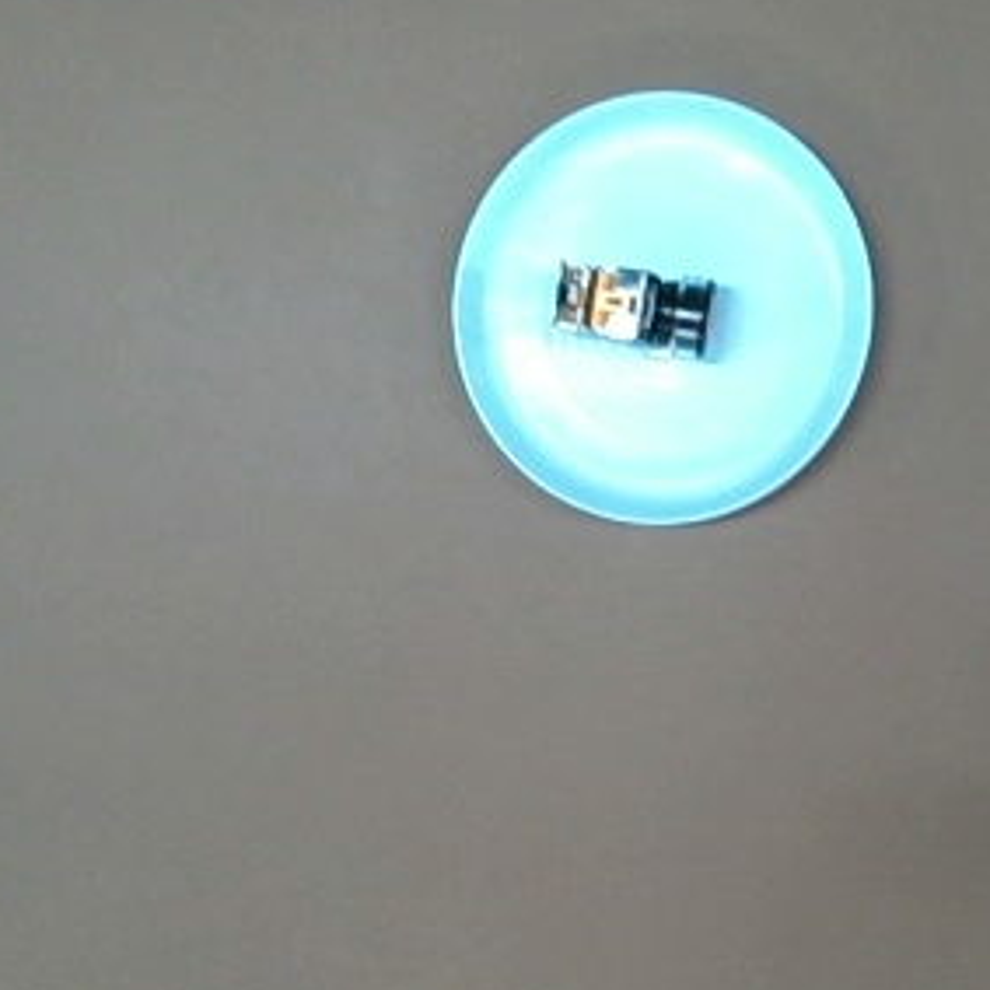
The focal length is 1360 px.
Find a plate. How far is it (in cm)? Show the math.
Pixel: (669, 183)
Edge pixels: (662, 92), (662, 522)
Size in the image = 522 - 92 = 430 px
Physical size ~ 18.5 cm
Distance = focal length * physical size / size in the image = 1360 * 18.5 / 430 = 58.5 cm
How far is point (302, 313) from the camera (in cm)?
63.2
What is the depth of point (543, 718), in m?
0.65
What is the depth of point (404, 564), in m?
0.64
